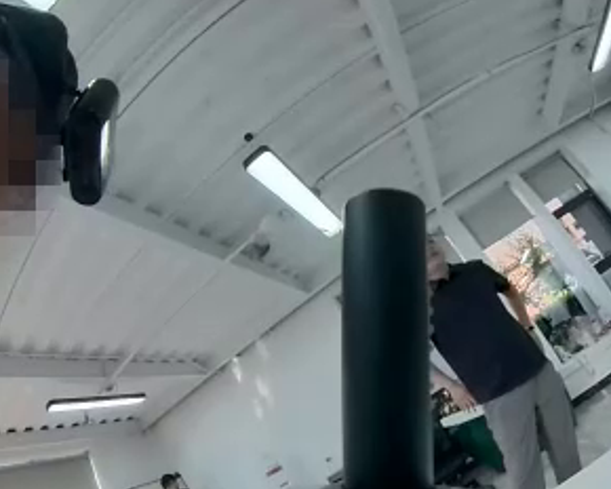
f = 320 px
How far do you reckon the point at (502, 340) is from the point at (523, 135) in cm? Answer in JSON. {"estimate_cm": 323}
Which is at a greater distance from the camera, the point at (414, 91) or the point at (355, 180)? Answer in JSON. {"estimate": "point at (355, 180)"}
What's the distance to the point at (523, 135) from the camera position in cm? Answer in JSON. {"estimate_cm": 328}
